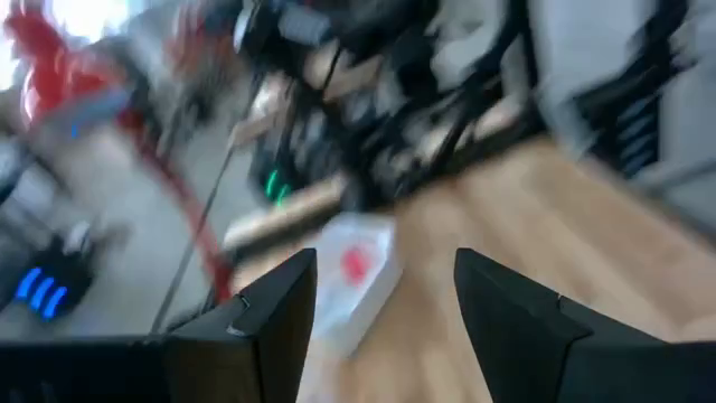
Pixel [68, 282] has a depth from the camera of 2964 mm.
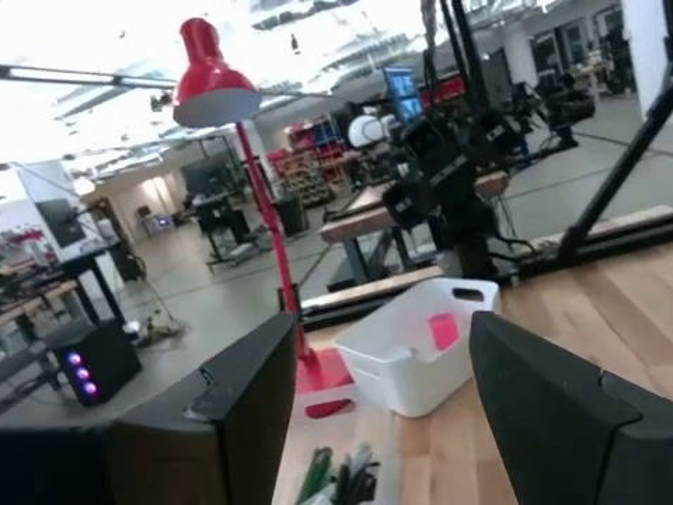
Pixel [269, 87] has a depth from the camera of 4760 mm.
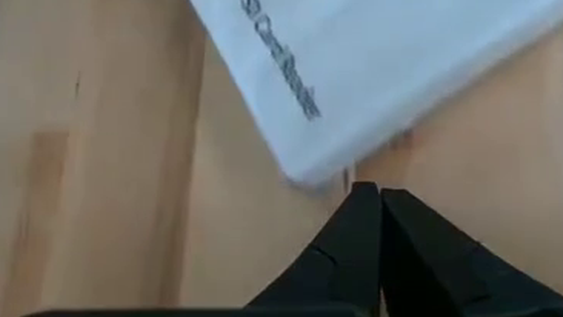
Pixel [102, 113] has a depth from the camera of 156 mm.
